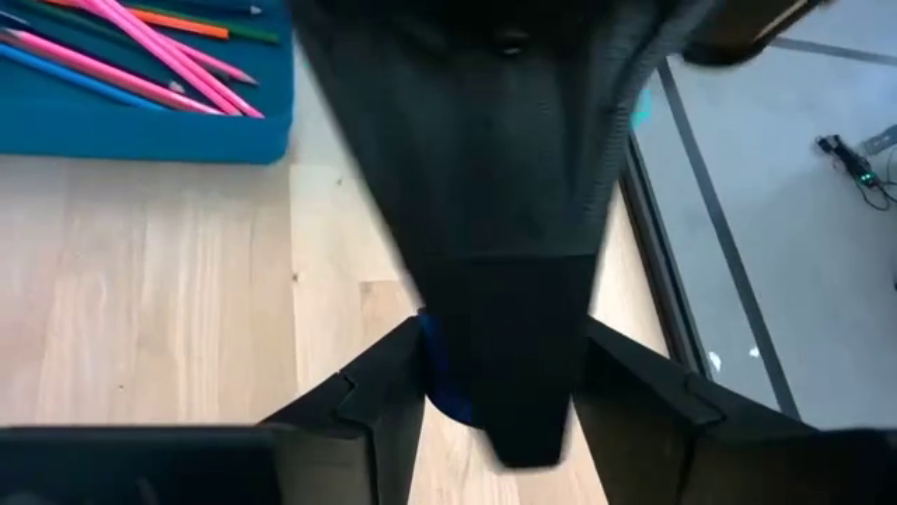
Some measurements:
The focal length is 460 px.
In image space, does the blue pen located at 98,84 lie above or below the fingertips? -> The blue pen located at 98,84 appears above the fingertips in the picture.
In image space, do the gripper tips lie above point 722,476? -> Yes.
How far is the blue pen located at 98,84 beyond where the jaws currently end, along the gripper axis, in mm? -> Approx. 248 mm.
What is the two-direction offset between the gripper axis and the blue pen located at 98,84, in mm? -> Slide 264 mm left and 56 mm up.
